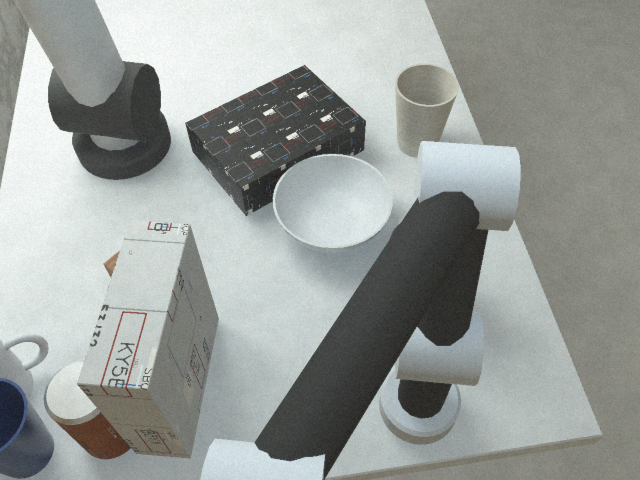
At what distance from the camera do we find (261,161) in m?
0.859

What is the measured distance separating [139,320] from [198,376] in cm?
16.2

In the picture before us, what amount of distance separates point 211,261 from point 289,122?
22.9cm

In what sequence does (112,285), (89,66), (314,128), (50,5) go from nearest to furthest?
(112,285)
(50,5)
(89,66)
(314,128)

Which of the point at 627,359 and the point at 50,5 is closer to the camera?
the point at 50,5

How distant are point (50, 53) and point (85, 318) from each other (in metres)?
0.325

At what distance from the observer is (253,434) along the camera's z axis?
0.708 m

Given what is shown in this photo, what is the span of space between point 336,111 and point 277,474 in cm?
62.6

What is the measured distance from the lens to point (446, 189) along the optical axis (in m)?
0.475

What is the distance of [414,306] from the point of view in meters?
0.442

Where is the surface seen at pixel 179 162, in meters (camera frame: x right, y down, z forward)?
(-0.210, -0.116, 0.943)

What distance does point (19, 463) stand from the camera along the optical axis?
25.13 inches

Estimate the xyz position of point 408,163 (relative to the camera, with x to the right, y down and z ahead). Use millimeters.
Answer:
(131, -113, 937)

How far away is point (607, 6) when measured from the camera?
2.127m

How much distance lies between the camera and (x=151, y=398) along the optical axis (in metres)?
0.546

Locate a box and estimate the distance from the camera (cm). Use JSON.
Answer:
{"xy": [153, 341], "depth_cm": 55.4}

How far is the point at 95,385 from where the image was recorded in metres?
0.532

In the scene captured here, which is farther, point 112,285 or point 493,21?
point 493,21
